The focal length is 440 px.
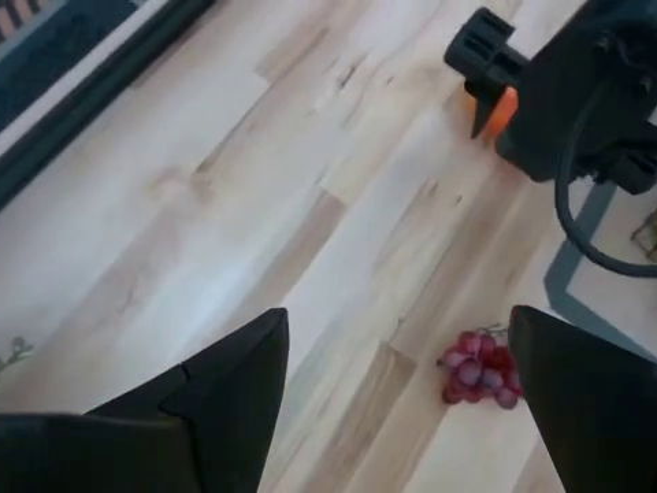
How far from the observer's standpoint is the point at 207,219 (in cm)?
39.8

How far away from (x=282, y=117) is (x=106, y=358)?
26.0 cm

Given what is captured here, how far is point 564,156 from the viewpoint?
256mm

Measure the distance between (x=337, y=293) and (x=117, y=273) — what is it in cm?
18.5

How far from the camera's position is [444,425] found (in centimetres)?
38.5

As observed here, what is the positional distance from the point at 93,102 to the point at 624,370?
440 millimetres

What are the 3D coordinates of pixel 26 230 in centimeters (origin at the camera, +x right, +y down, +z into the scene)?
(-24.5, -1.3, 37.5)

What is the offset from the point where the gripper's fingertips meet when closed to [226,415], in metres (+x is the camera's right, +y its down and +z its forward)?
(-0.034, 0.007, -0.037)

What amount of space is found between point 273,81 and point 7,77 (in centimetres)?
50.1

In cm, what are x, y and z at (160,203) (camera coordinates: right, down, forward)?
(-14.5, -3.7, 39.6)

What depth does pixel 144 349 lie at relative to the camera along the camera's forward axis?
1.201 ft

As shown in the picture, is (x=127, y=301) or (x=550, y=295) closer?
(x=127, y=301)

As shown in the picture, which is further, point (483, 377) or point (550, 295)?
point (550, 295)

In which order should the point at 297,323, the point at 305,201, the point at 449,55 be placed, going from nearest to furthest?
the point at 449,55
the point at 297,323
the point at 305,201

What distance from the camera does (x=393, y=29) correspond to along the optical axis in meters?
0.474

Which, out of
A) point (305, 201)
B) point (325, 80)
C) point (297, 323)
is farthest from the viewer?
point (325, 80)

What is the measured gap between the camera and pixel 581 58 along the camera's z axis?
20.8 centimetres

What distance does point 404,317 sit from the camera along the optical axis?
40.2 centimetres

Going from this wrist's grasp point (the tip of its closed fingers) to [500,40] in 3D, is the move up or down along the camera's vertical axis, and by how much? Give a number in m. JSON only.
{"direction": "up", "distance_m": 0.172}

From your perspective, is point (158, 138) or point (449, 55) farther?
point (158, 138)

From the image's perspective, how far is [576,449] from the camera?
7.6cm

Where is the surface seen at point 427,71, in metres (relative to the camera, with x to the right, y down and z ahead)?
(0.106, -0.186, 0.468)

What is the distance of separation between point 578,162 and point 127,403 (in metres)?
0.286

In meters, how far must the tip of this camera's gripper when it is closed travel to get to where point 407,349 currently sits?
0.302

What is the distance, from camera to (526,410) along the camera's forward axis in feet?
1.306

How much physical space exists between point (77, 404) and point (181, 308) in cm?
10.3

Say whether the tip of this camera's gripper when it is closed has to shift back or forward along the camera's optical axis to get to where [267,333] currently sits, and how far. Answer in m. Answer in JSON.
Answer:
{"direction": "back", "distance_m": 0.018}
